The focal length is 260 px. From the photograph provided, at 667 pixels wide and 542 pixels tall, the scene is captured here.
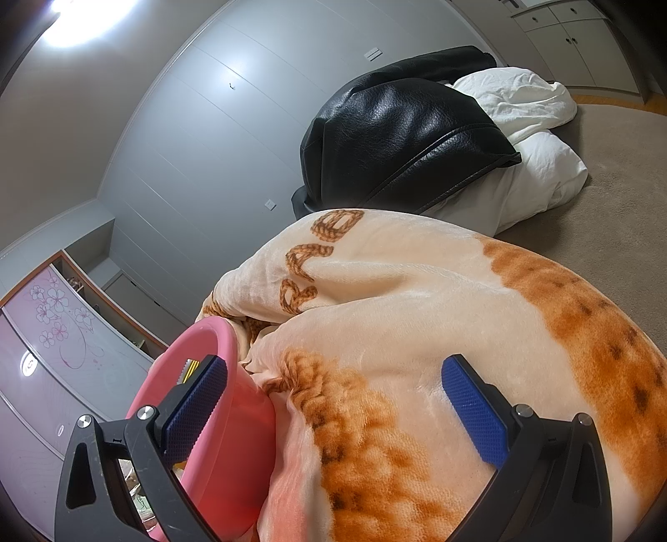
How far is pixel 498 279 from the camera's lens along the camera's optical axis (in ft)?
0.49

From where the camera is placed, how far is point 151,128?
2.30 metres

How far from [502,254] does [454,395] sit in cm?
14.0

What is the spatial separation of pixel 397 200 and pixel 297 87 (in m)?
2.92

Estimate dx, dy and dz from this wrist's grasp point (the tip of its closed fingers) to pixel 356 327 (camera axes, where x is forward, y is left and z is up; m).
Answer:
(0.066, -0.017, 0.007)

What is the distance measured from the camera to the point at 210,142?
253.8cm

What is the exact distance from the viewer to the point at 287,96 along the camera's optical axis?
7.682 feet

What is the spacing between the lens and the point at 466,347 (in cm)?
11.5

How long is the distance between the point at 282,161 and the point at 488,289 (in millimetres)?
3072

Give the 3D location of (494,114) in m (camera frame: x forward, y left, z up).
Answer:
(0.301, -0.275, 0.296)

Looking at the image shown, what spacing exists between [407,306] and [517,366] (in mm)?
91

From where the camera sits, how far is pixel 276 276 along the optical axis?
17.62 inches

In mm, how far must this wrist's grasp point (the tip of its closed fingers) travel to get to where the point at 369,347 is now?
43

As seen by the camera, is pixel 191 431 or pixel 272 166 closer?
pixel 191 431

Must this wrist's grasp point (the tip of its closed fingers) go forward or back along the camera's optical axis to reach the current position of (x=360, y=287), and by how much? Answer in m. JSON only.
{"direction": "forward", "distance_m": 0.146}

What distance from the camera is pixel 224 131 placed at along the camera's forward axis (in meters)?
2.50

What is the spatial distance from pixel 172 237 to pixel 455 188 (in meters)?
3.75

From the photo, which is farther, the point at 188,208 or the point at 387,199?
the point at 188,208

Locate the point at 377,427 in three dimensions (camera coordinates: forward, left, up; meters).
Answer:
(0.119, -0.024, -0.072)

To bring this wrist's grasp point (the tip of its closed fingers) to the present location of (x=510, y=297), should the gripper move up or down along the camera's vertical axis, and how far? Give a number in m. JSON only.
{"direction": "up", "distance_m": 0.032}

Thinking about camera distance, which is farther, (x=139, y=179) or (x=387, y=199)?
(x=139, y=179)

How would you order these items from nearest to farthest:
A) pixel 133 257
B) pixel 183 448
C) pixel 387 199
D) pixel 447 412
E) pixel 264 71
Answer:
pixel 183 448 → pixel 447 412 → pixel 387 199 → pixel 264 71 → pixel 133 257

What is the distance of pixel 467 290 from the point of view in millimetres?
147

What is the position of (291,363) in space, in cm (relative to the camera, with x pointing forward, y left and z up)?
(25.7, 4.2, -7.7)

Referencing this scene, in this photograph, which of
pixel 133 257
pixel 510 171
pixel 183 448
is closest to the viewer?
pixel 183 448

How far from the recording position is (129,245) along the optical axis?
3.10 m

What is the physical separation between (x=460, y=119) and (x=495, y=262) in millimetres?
240
